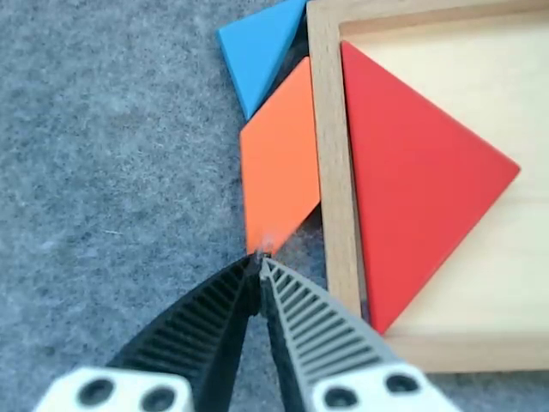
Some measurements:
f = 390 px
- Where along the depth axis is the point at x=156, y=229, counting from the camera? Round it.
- 14cm
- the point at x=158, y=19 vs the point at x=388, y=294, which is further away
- the point at x=158, y=19
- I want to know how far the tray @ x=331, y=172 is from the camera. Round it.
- 12cm
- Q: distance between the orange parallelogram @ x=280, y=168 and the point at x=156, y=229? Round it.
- 5cm
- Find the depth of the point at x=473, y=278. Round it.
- 12cm
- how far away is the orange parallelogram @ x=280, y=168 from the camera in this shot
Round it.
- 12cm
